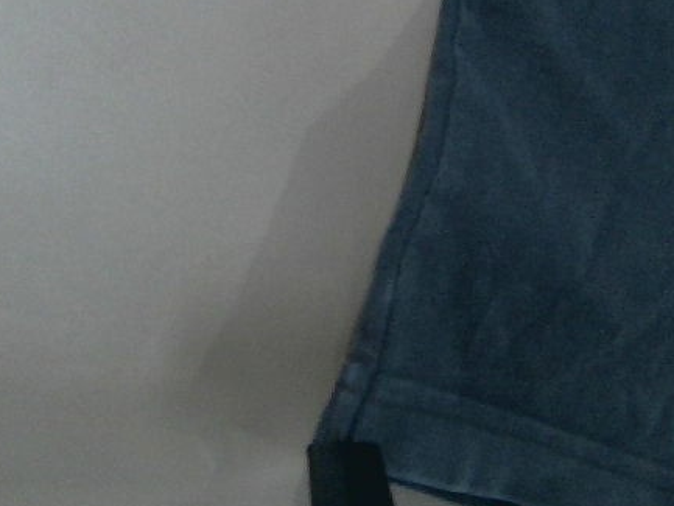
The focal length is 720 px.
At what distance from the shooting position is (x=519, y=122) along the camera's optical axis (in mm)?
191

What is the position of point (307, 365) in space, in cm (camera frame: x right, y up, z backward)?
(-0.7, -2.6, -17.0)

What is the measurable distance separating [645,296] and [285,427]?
0.105 m

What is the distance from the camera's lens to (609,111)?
0.665 feet

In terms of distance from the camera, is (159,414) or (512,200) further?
(512,200)

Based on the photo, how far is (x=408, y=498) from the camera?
0.584 feet

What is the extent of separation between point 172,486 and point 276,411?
2.8cm

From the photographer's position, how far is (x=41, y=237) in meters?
0.148

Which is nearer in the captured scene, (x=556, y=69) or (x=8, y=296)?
(x=8, y=296)

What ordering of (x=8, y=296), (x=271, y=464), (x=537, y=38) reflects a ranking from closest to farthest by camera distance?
(x=8, y=296), (x=271, y=464), (x=537, y=38)

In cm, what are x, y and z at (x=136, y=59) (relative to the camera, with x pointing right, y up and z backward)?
(-4.4, 4.2, -15.5)

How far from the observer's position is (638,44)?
0.207 m

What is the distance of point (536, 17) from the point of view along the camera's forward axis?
0.195m

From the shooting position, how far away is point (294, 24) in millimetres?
168

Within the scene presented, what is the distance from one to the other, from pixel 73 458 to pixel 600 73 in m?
0.166

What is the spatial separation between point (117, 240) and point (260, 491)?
0.066m

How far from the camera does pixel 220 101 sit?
0.530ft

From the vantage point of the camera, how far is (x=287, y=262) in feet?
0.550

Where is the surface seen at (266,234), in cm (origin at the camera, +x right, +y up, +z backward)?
(-1.6, 0.4, -16.6)

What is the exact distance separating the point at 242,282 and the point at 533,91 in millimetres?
94

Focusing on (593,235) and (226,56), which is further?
(593,235)

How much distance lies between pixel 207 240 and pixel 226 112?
0.029m

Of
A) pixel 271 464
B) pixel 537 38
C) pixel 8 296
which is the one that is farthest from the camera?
pixel 537 38
